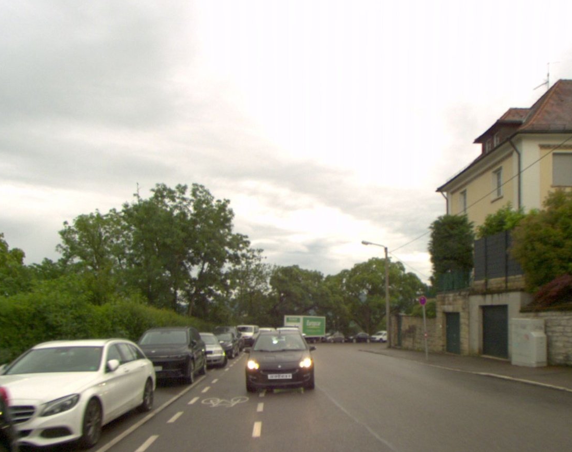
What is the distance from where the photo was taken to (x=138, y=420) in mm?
8517

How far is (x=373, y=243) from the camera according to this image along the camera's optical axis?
37.8 meters

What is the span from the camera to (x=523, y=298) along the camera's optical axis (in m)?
17.0

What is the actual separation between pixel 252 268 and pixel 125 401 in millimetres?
50761

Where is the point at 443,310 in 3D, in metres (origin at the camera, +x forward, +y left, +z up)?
(24.62, -8.42, -4.44)

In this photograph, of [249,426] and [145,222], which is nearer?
[249,426]

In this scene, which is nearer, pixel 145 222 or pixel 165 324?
pixel 165 324

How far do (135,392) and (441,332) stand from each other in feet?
66.2

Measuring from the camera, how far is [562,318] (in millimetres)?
14473

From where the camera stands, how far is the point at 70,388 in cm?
632

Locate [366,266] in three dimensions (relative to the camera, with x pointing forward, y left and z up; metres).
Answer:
(75.95, -13.08, -6.52)

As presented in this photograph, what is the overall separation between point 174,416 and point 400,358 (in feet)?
57.5

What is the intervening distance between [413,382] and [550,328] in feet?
17.6

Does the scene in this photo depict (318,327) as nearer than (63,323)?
No

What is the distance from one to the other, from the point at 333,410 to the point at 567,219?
11.2 meters

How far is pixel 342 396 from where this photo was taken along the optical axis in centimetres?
1027

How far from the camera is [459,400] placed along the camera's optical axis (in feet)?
31.5

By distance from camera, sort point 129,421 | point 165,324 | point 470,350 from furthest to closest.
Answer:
1. point 165,324
2. point 470,350
3. point 129,421

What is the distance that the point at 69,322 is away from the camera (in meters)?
13.8

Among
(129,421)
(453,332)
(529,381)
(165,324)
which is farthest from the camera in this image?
(165,324)

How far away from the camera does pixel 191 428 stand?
7.44 meters

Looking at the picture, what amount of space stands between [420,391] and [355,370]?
5.97m

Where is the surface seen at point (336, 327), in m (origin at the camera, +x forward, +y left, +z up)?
(72.74, -8.07, -15.88)
